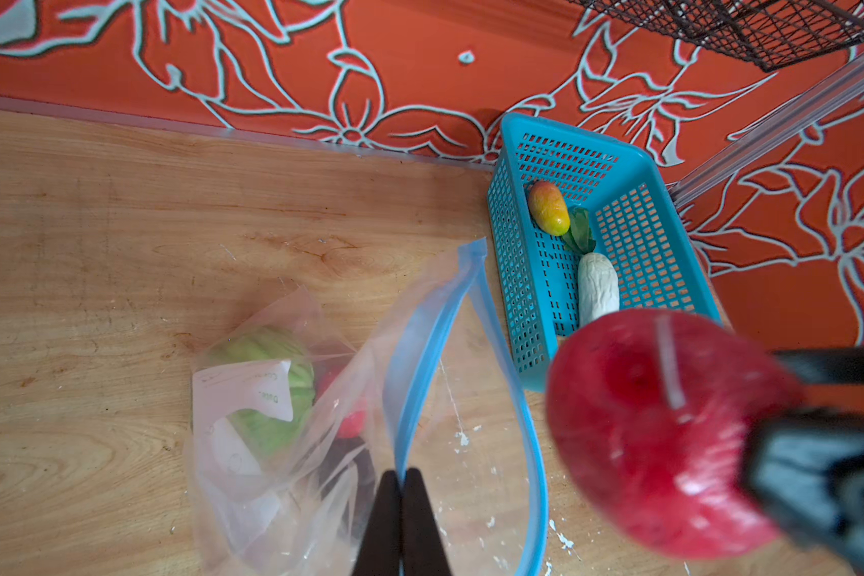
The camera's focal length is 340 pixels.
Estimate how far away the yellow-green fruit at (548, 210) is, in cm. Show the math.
Real size ≈ 8.1 cm
Opposite edges: (539, 181), (557, 236)
Apparent size = √((557 - 539)² + (236 - 181)²) = 58 px
Distance = focal length × real size / apparent size = 340 × 8.1 / 58 = 47.5 cm
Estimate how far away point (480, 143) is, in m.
0.540
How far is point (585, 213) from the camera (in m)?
0.548
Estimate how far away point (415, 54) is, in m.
0.406
